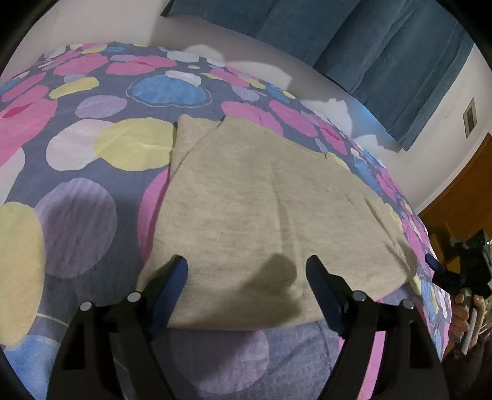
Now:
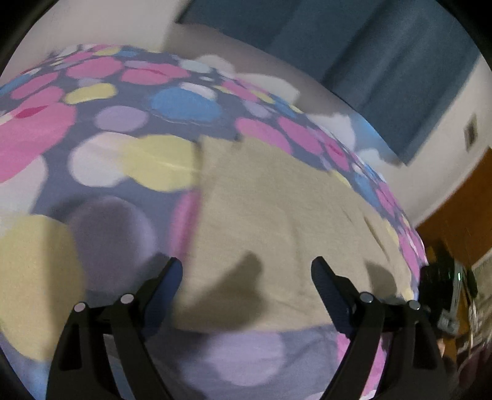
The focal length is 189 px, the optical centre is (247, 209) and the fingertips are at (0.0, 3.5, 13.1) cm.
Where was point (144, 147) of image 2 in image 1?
[122, 131]
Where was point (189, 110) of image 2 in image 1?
[172, 94]
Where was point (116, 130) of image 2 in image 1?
[95, 117]
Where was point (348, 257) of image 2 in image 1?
[349, 242]
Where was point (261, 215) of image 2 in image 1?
[245, 193]
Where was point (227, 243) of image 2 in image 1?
[204, 225]
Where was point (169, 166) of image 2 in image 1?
[145, 147]
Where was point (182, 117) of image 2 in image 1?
[164, 101]
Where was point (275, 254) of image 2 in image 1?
[261, 236]
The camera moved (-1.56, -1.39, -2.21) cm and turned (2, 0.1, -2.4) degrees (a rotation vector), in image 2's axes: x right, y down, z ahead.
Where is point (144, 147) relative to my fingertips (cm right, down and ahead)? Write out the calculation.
Same point in image 1: (122, 131)
Lens distortion: too large to triangulate
Depth ~ 17.5 cm
Right of the camera ~ -11.1 cm
Down from the camera ~ -6.7 cm
From the fingertips = (right, down, depth) - fingertips = (-11.1, -6.7, 17.5) - (0.0, 3.5, 13.1) = (-11.1, -10.2, 4.4) cm
Would closing now pinch that exact spot? no
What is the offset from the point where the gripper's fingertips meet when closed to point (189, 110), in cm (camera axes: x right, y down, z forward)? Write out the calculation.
Same point in image 1: (172, 94)
Lens distortion: too large to triangulate
Depth ~ 27.2 cm
Right of the camera ~ -9.5 cm
Down from the camera ~ -16.4 cm
From the fingertips = (right, down, depth) - fingertips = (-9.5, -16.4, 27.2) - (0.0, 3.5, 13.1) = (-9.5, -19.9, 14.1) cm
Would closing now pinch that exact spot? no
